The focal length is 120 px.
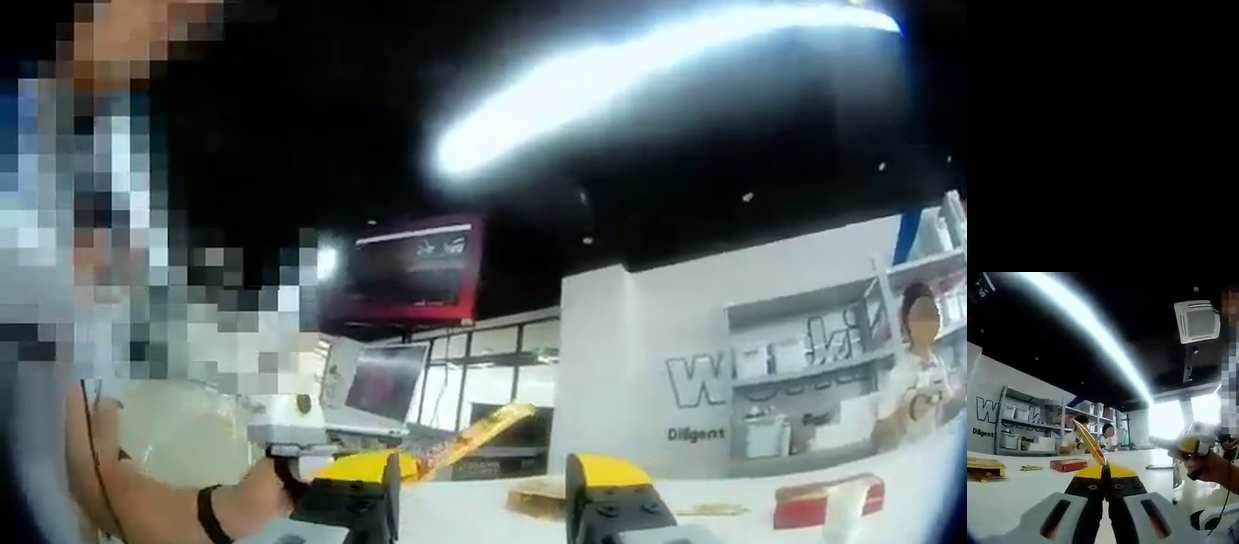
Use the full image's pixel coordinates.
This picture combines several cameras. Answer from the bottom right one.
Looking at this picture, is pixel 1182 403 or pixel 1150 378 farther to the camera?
pixel 1182 403

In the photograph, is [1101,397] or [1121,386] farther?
[1101,397]

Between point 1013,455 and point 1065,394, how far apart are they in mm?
2576

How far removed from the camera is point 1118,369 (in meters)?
3.268

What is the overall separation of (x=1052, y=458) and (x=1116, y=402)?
468.5 centimetres

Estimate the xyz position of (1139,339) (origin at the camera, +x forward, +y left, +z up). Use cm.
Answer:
(218.2, -76.1, 147.1)

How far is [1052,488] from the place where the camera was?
0.328 metres

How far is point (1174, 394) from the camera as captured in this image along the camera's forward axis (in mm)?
4457

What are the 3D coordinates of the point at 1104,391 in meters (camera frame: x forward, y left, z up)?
(4.500, -0.028, 0.609)

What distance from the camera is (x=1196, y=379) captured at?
11.067ft

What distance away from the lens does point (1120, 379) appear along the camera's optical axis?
12.357ft

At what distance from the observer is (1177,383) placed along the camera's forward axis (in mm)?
3872

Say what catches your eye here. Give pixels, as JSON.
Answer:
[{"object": "strip light", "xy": [1095, 334]}]

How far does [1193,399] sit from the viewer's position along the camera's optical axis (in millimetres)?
4054

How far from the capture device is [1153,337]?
2.060 metres

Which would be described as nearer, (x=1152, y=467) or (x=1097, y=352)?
(x=1152, y=467)

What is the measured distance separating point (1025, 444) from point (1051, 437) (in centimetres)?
106.0

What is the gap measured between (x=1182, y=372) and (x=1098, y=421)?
3.281 meters
